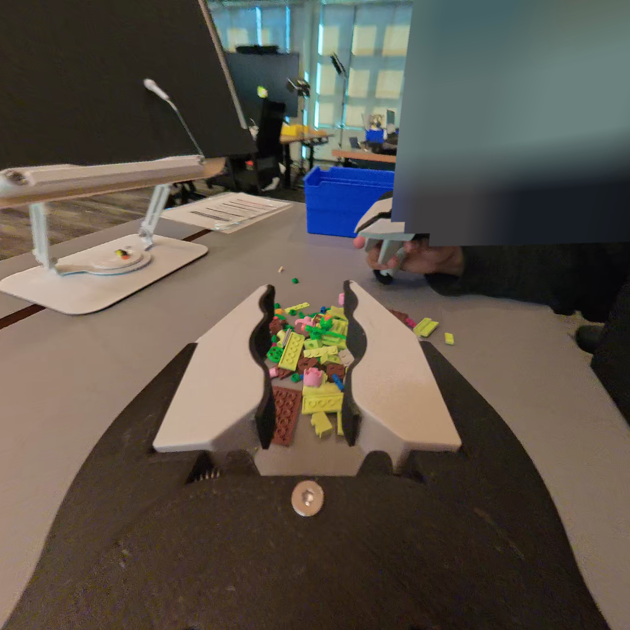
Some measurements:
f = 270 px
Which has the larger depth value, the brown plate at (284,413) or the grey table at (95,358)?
the grey table

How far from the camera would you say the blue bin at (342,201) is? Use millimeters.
509mm

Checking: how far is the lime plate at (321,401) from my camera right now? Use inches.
8.7in

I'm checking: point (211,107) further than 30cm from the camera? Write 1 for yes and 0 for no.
1

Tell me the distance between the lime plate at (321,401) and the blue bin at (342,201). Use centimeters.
40.8cm

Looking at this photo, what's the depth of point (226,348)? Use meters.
0.091m

